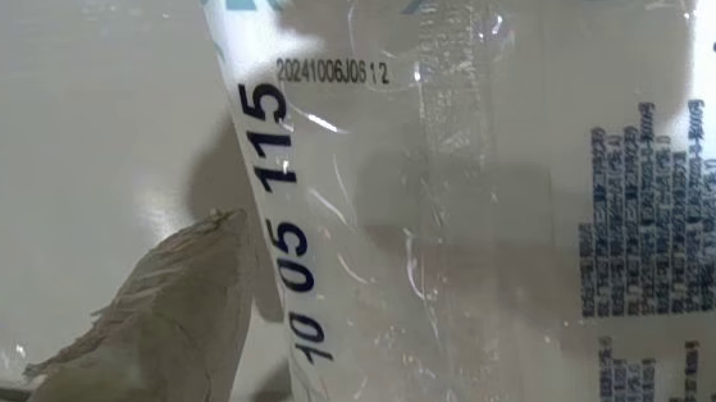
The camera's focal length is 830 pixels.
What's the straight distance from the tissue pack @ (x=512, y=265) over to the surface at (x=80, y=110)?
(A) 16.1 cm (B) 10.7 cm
B
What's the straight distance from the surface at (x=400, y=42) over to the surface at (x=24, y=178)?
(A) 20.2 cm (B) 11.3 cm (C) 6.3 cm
B
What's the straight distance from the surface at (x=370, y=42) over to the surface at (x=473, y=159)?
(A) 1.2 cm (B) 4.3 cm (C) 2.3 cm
C
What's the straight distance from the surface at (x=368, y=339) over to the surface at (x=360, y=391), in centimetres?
1.3 cm
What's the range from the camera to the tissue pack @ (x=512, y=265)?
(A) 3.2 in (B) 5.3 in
B
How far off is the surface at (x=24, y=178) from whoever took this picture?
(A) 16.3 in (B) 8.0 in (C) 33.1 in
B
